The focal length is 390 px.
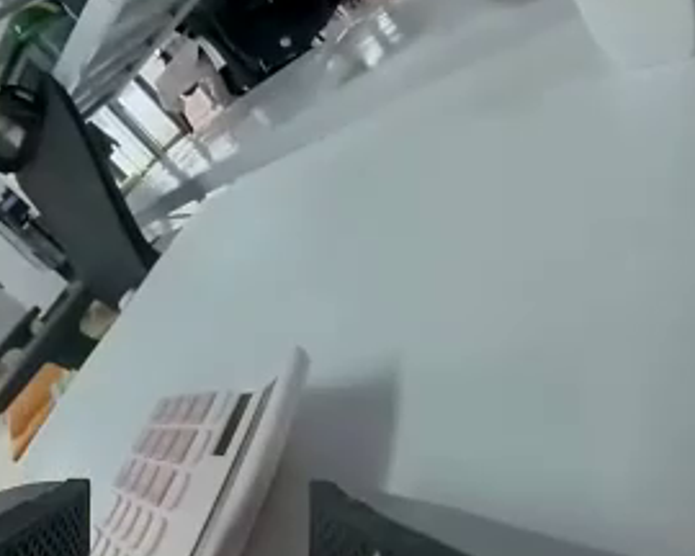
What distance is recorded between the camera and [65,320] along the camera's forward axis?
1.475ft

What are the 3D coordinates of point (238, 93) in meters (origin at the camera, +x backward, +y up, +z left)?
(-1.542, 0.788, 0.415)

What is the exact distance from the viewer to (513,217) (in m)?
0.198

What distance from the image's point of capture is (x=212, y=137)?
101.5 cm

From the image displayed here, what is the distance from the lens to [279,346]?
0.720 ft

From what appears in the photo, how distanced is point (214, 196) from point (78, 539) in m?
0.519

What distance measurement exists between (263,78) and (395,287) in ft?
4.797

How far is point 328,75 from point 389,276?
2.081 feet

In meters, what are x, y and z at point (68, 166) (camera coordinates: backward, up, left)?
(-0.619, 0.238, 0.528)

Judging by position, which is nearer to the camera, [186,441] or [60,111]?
[186,441]

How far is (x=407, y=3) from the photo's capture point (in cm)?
82.6

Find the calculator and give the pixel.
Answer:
[178,495]

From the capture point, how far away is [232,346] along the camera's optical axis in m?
0.241

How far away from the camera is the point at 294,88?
2.678ft

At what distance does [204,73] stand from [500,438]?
2.535 metres

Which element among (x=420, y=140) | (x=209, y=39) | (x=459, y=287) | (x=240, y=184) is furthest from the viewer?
(x=209, y=39)

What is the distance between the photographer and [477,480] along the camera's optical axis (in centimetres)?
12.0

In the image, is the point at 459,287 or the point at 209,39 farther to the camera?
the point at 209,39
